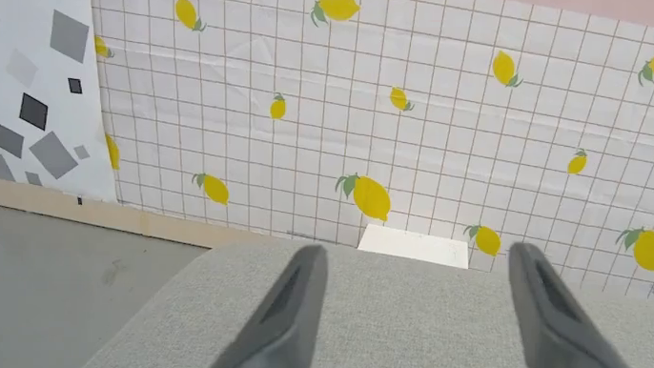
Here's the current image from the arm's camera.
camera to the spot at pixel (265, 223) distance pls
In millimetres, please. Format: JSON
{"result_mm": 1004}

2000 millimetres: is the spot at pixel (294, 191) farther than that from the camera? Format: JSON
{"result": false}

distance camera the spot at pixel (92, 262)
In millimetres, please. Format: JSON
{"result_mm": 997}

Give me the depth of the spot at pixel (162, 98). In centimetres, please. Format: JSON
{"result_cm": 96.1}

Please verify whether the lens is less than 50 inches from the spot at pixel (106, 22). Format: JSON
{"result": true}

